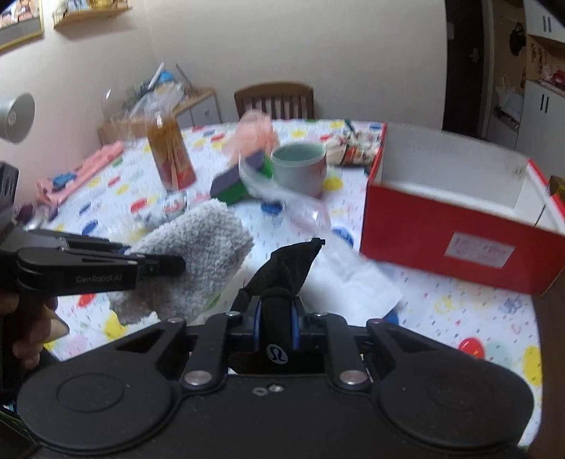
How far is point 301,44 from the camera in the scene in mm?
1011

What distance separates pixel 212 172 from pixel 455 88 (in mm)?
2886

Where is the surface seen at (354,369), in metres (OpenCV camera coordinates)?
(0.021, 0.035, 0.064)

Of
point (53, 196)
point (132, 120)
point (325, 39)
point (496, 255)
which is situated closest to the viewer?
point (496, 255)

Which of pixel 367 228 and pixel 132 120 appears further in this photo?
pixel 132 120

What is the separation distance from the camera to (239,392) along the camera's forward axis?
5.6 centimetres

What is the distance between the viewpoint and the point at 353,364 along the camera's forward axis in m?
0.067

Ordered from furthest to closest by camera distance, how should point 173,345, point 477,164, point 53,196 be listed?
point 53,196
point 477,164
point 173,345

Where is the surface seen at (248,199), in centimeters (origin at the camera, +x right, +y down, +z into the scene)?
(-4.6, -6.7, 42.1)

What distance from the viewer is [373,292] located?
0.824 feet

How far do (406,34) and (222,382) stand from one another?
1.424m

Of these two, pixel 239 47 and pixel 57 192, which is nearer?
pixel 57 192

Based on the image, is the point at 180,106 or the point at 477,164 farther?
the point at 180,106

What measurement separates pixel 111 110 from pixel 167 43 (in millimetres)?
577

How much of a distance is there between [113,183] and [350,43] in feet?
3.844

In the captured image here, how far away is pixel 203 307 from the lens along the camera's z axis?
23.7cm

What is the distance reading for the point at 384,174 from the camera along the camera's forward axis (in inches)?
16.22

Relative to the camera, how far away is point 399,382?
0.055m

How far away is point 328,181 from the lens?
1.429 feet

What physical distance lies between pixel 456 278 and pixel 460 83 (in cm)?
294.1

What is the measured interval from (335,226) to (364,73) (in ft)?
3.659

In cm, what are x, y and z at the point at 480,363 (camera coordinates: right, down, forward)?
(6.1, 3.7, 5.5)

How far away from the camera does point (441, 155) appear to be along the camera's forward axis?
0.342m
